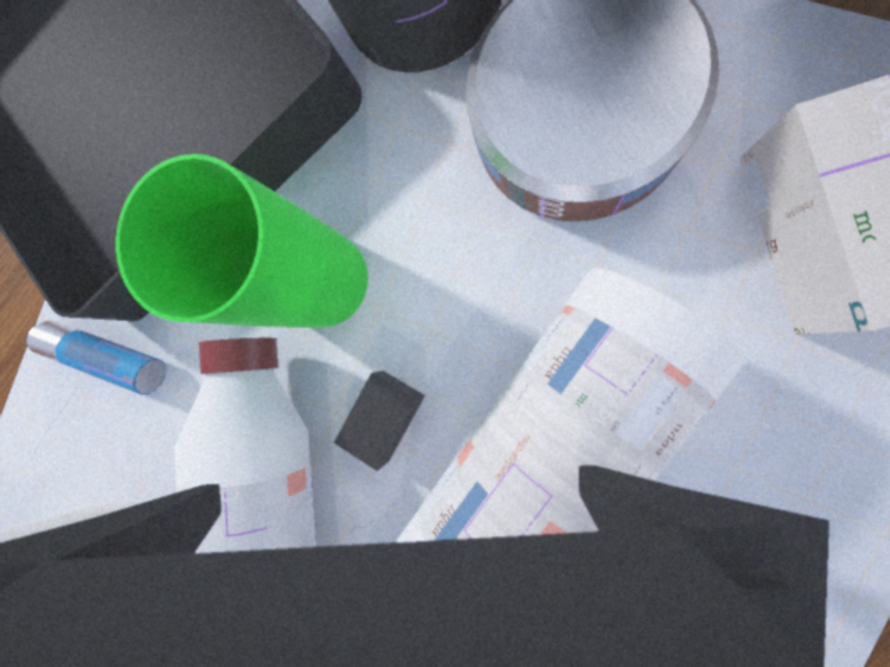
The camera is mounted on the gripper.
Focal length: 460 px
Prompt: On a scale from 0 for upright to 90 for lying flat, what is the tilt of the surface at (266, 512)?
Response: 41°.

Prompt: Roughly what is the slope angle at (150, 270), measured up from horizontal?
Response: 90°.

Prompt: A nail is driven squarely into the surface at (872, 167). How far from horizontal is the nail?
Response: 90°.

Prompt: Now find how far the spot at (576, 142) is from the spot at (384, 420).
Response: 12.6 cm.

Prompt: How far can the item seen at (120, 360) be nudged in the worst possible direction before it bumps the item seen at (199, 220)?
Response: 6.6 cm.

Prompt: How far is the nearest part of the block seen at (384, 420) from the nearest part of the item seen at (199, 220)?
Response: 2.8 cm.

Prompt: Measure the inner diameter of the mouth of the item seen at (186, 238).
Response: 4.5 cm.

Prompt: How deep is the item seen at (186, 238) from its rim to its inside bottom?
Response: 8.1 cm.

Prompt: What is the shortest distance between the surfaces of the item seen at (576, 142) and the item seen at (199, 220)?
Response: 6.4 cm.

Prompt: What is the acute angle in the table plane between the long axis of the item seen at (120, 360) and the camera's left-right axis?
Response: 17°.

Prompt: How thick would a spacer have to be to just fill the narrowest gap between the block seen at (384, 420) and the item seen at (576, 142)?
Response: 8.9 cm.

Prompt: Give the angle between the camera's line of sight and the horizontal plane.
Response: 78°.

